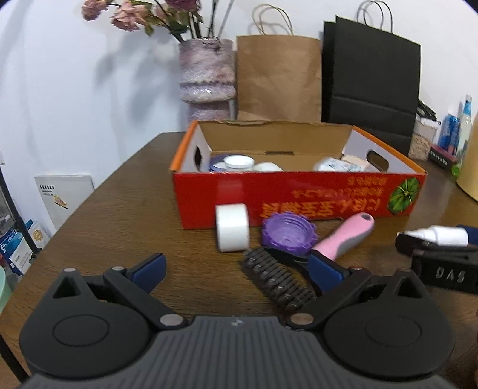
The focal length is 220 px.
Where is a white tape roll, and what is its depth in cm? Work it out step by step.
Position in the image: (232, 226)
Edges: (231, 204), (234, 251)
Apparent span = √((234 - 231)² + (251 - 204)²) = 47 px
Actual span ≈ 4.3 cm
Depth = focal length × actual span / apparent span = 220 × 4.3 / 47 = 20.1 cm
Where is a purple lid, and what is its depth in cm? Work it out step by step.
Position in the image: (289, 232)
Edges: (262, 224), (316, 242)
Apparent span = √((316 - 262)² + (242 - 224)²) = 57 px
Actual span ≈ 5.6 cm
Depth = focal length × actual span / apparent span = 220 × 5.6 / 57 = 21.6 cm
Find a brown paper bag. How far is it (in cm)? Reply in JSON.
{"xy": [278, 78], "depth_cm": 45.9}
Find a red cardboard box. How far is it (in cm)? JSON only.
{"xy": [299, 197], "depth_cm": 22.5}
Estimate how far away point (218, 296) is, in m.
0.172
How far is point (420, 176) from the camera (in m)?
0.223
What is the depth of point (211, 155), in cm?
41.7
